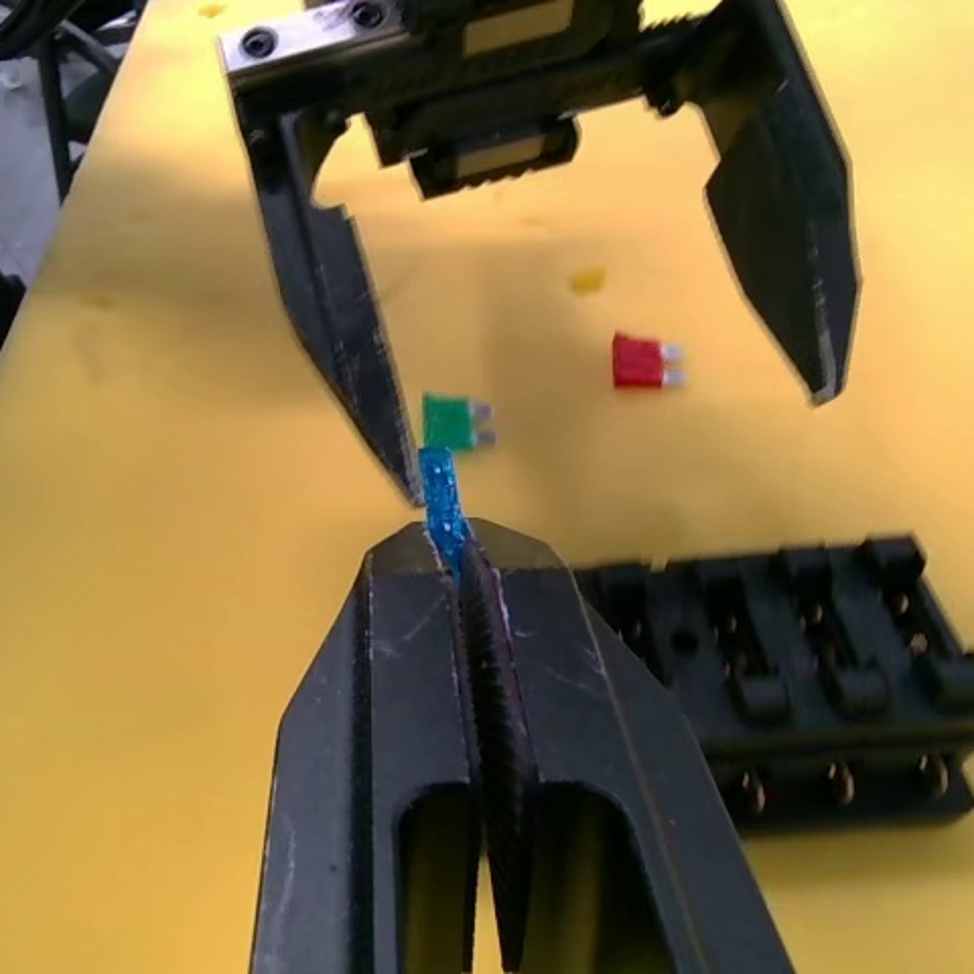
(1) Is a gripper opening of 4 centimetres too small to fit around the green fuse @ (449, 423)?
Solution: no
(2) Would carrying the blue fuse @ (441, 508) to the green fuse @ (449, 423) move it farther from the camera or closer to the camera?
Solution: farther
